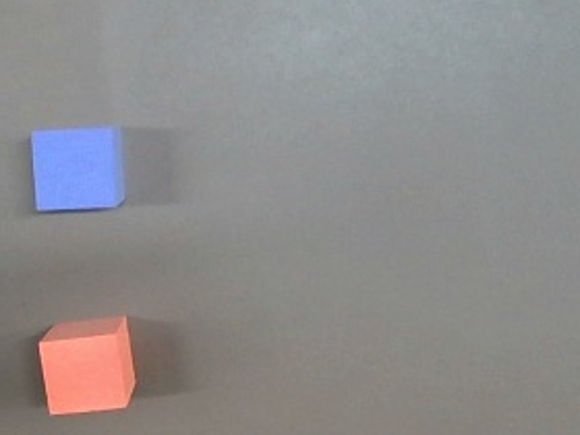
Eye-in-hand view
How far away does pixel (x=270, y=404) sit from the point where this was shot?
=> around 27.1 inches
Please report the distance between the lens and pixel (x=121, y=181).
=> around 23.8 inches
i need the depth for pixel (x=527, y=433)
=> around 27.8 inches
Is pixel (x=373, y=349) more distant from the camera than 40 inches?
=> no
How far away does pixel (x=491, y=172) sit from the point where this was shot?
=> around 26.5 inches
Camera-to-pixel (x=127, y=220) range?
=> around 25.8 inches
